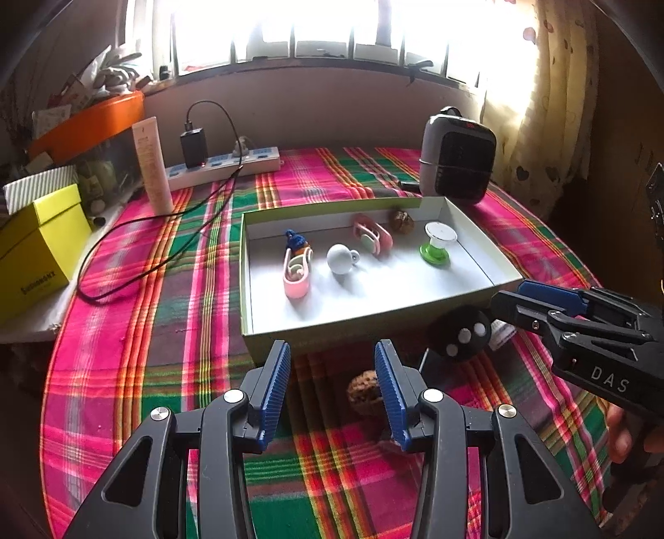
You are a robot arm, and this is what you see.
**Question:** camera to the cream tube seen at [152, 166] distance pls
(Unit: mm) Return JSON.
**Answer:** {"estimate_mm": 252}

**Question:** camera to the white knob seen at [341, 259] distance pls
(Unit: mm) Return JSON.
**Answer:** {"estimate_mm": 217}

**Question:** camera to the black remote seen at [461, 334] distance pls
(Unit: mm) Return JSON.
**Answer:** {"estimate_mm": 163}

**Question:** camera to the pink clip seen at [297, 274] distance pls
(Unit: mm) Return JSON.
**Answer:** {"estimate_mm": 213}

**Question:** camera to the shallow white box seen at [469, 232] distance pls
(Unit: mm) Return JSON.
**Answer:** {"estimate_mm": 254}

**Question:** camera to the walnut seen at [401, 221] distance pls
(Unit: mm) Return JSON.
**Answer:** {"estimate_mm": 262}

**Question:** Could you estimate how far the green-and-white spool seen at [437, 245] is from the camera, in mm? Return JSON.
**Answer:** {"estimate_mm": 237}

